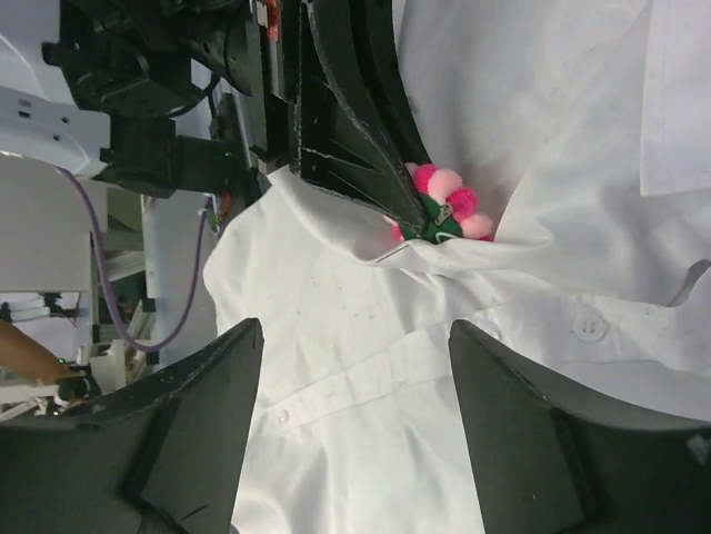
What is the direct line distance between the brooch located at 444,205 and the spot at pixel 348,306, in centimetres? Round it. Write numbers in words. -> fourteen centimetres
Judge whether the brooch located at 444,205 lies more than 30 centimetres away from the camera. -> nope
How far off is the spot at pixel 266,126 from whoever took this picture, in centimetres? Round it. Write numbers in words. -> twenty-three centimetres
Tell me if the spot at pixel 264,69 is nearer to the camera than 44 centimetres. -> yep
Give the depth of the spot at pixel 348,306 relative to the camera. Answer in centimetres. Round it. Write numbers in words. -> thirty-three centimetres
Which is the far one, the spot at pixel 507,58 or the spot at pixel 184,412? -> the spot at pixel 507,58
